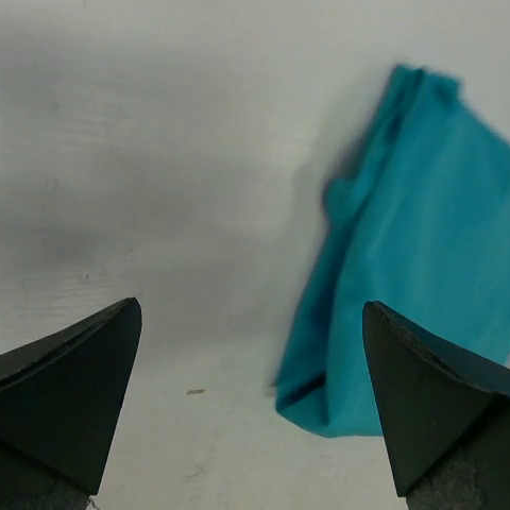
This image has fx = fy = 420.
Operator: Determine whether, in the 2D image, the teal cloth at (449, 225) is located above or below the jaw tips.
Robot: The teal cloth at (449, 225) appears above the jaw tips in the 2D image.
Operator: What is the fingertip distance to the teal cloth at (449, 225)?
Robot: I estimate 6.2 in.
